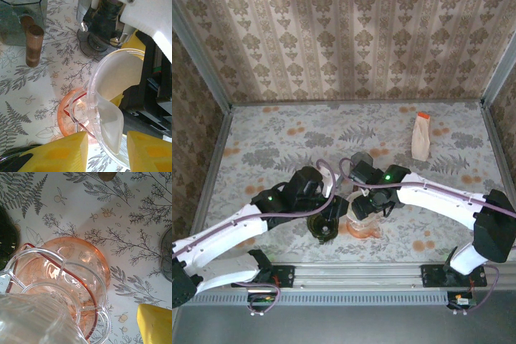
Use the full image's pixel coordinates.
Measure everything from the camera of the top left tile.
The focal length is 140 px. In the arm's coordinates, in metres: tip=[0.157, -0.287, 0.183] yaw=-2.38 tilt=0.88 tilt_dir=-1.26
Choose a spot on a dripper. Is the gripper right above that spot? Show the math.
Dripper: pixel (91, 91)
Going straight down, the gripper lands at: (103, 136)
Gap right in the image ≈ -0.009 m
Gap up in the image ≈ 0.033 m
Image right, in the arm's axes = (cos(yaw), sin(yaw)) = (cos(-2.38), sin(-2.38)) = (-0.724, -0.690)
Image up, in the arm's axes = (-sin(yaw), cos(yaw)) = (0.690, -0.724)
Move = gap right × image right + gap up × image up = -0.009 × (-0.724, -0.690) + 0.033 × (0.690, -0.724) = (0.029, -0.018) m
Goal = tip + move = (0.157, -0.287) + (0.029, -0.018) = (0.186, -0.305) m
Length of the move = √(0.029² + (-0.018)²) = 0.034 m
Lined up (within 0.02 m)? 0.034 ≥ 0.02, so no
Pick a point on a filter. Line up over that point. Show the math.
Filter: pixel (118, 75)
Going straight down, the gripper lands at: (103, 136)
Gap right in the image ≈ 0.023 m
Gap up in the image ≈ 0.056 m
Image right, in the arm's axes = (cos(yaw), sin(yaw)) = (cos(-2.38), sin(-2.38)) = (-0.724, -0.690)
Image up, in the arm's axes = (-sin(yaw), cos(yaw)) = (0.690, -0.724)
Move = gap right × image right + gap up × image up = 0.023 × (-0.724, -0.690) + 0.056 × (0.690, -0.724) = (0.022, -0.056) m
Goal = tip + move = (0.157, -0.287) + (0.022, -0.056) = (0.179, -0.343) m
Length of the move = √(0.022² + (-0.056)²) = 0.060 m
Lined up already (within 0.02 m)? 0.060 ≥ 0.02, so no
